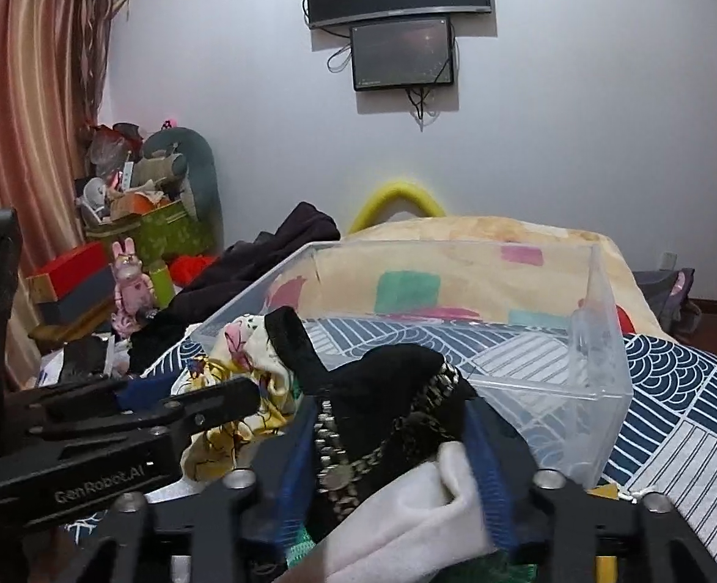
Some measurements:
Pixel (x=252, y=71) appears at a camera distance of 1463 millimetres.
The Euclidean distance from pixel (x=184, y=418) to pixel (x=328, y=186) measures 1581 millimetres.
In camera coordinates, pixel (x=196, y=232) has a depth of 1689 millimetres.
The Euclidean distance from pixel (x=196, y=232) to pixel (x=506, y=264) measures 1693 millimetres.
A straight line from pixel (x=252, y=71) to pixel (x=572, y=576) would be 1842 millimetres long.
